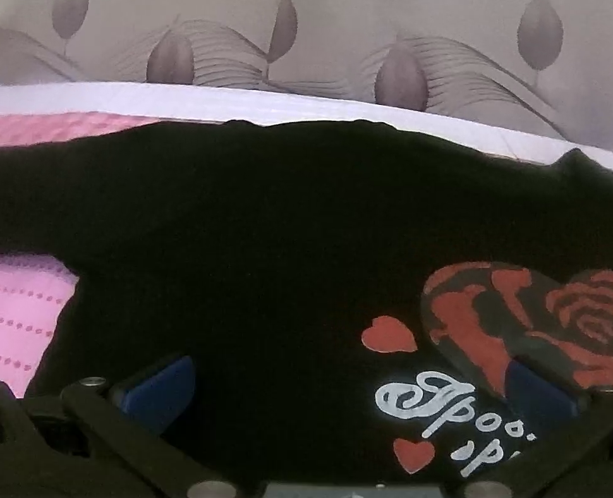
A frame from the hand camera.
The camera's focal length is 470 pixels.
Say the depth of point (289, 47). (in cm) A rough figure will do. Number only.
44
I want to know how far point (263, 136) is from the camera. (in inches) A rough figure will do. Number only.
12
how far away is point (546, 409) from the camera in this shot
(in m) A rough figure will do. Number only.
0.10
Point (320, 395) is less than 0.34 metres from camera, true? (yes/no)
Yes
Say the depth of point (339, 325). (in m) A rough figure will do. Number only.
0.19
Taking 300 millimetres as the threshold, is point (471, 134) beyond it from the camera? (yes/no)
Yes
